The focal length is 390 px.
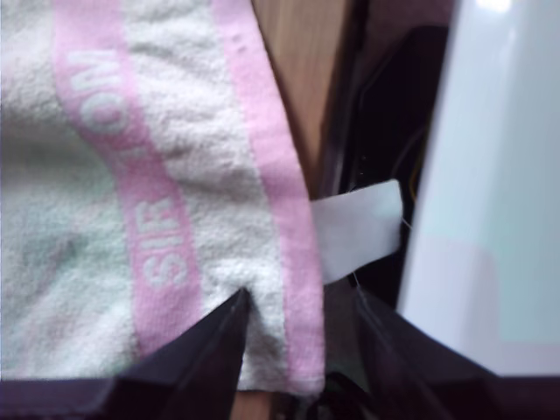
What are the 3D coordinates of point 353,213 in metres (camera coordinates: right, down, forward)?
(0.022, 0.000, 0.129)

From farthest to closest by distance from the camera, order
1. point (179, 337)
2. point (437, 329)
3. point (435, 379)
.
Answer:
point (437, 329) > point (179, 337) > point (435, 379)

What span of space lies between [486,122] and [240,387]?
113mm

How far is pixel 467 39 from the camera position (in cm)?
11.6

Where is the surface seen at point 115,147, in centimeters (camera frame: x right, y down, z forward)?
(-5.5, -2.2, 12.9)

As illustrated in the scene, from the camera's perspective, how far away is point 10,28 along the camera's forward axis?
0.138 meters

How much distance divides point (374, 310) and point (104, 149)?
99mm

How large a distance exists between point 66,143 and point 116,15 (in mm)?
47

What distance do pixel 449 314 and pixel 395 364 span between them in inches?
1.47

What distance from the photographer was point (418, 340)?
93 millimetres

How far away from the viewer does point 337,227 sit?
12.8cm

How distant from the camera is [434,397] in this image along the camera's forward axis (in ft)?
0.239

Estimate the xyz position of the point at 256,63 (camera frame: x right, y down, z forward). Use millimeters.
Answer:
(-9, -48, 127)

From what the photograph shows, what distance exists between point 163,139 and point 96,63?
0.034 meters

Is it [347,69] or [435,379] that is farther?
[347,69]

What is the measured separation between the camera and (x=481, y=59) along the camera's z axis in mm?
115

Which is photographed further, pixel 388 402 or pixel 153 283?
pixel 153 283

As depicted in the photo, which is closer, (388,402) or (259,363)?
(388,402)

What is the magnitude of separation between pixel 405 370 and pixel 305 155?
0.069 meters

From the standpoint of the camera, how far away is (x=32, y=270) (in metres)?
0.143

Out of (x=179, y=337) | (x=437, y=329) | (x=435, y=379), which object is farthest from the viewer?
(x=437, y=329)

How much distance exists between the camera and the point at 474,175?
116 millimetres

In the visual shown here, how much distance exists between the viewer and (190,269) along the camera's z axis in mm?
134
